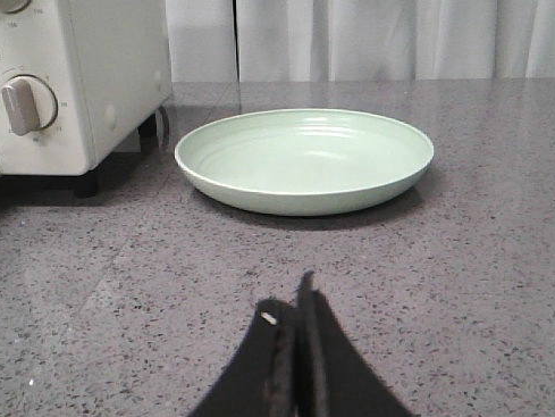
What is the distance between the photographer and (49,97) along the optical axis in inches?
14.12

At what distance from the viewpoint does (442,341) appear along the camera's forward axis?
0.26 metres

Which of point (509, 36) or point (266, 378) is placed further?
point (509, 36)

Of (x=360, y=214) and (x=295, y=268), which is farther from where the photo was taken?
(x=360, y=214)

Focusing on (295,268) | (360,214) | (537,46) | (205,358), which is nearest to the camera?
(205,358)

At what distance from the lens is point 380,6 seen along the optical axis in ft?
2.32

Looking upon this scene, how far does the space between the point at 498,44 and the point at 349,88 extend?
204 millimetres

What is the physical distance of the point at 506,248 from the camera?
33.5 centimetres

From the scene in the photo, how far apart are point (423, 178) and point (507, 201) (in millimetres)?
66

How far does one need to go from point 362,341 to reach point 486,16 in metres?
0.58

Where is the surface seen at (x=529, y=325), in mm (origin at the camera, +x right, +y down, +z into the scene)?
(120, 55, 269)

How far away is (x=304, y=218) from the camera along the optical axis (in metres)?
0.38

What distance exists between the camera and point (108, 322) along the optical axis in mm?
281

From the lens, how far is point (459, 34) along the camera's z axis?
71.3 centimetres

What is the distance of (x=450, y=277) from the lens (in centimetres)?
30.7

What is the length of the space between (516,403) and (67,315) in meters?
0.21

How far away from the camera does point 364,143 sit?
1.576ft

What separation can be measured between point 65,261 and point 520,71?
25.12 inches

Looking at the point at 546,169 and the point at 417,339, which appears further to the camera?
the point at 546,169

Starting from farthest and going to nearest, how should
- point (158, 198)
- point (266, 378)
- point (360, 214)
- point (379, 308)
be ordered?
1. point (158, 198)
2. point (360, 214)
3. point (379, 308)
4. point (266, 378)

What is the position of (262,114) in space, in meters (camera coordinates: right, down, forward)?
(-0.014, -0.087, 0.513)

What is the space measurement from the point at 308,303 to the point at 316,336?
0.01 meters

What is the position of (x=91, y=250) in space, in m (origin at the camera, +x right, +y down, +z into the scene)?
(-0.114, 0.026, 0.347)
